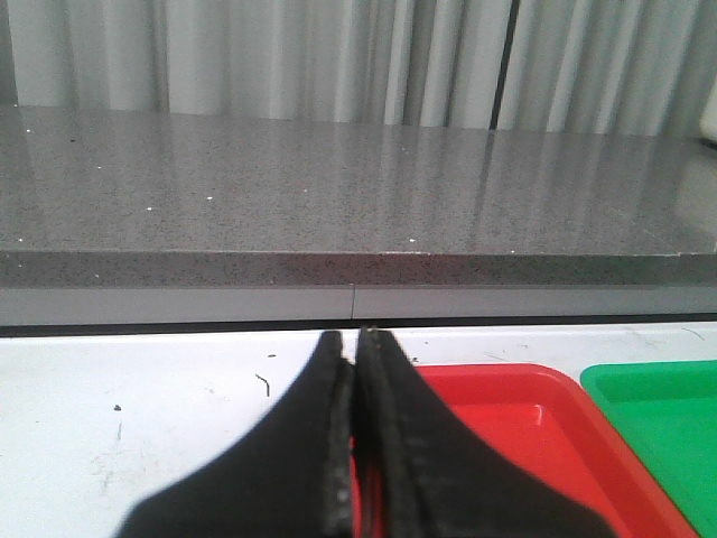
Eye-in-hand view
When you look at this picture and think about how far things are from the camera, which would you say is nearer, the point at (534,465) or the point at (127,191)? point at (534,465)
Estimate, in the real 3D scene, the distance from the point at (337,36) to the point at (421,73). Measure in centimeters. 20.3
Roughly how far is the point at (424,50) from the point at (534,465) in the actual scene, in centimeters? 93.8
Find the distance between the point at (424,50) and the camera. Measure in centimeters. 117.5
